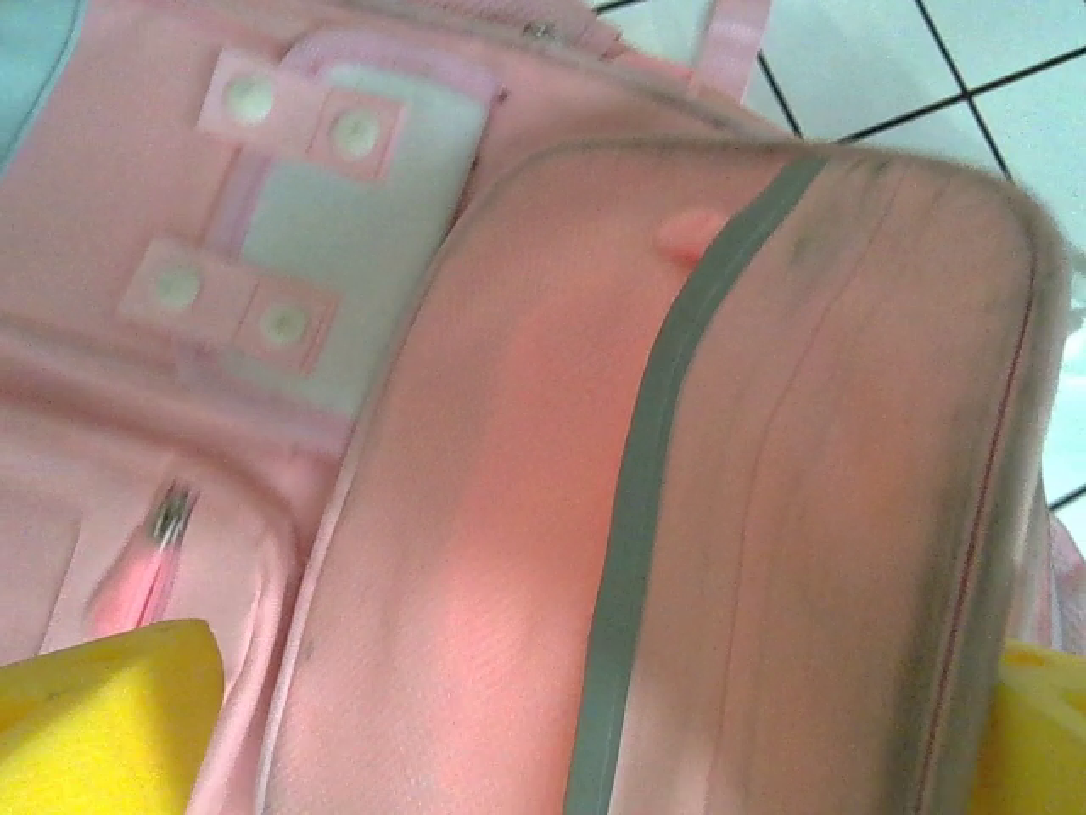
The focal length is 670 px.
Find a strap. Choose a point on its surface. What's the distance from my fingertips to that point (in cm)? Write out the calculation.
Where the fingertips would meet: pixel (549, 656), depth: about 9.4 cm
Strap: pixel (718, 68), depth: about 31.7 cm
Ahead = object depth - fingertip depth = 31.7 - 9.4 = 22.3 cm
Right of the fingertips: about 8.4 cm
Down from the fingertips: about -19.7 cm
Total distance = sqrt(ahead^2 + right^2 + down^2) = sqrt(22.3^2 + 8.4^2 + (-19.7)^2) = 30.9 cm
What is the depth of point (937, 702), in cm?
8.4
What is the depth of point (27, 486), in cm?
18.4
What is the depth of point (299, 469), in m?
0.186
